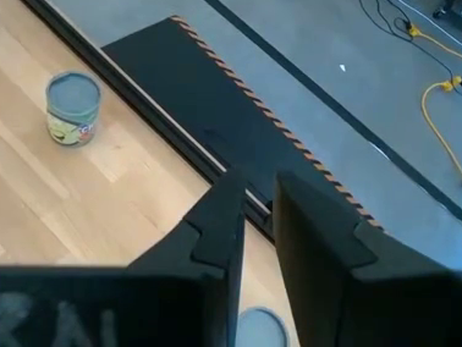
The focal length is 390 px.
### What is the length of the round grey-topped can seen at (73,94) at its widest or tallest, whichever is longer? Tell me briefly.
About 9.7 cm.

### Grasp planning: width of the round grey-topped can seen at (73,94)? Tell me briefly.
Around 5.8 cm across.

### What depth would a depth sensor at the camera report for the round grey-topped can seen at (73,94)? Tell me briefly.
That's 47.6 cm.

